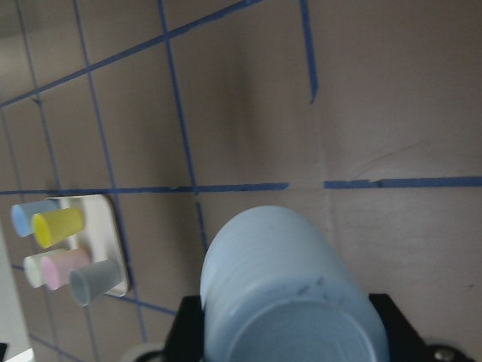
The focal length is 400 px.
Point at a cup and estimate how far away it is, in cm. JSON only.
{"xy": [97, 278], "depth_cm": 79.2}
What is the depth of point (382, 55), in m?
0.417
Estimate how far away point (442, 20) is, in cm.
37.6
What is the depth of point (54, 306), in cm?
112.2
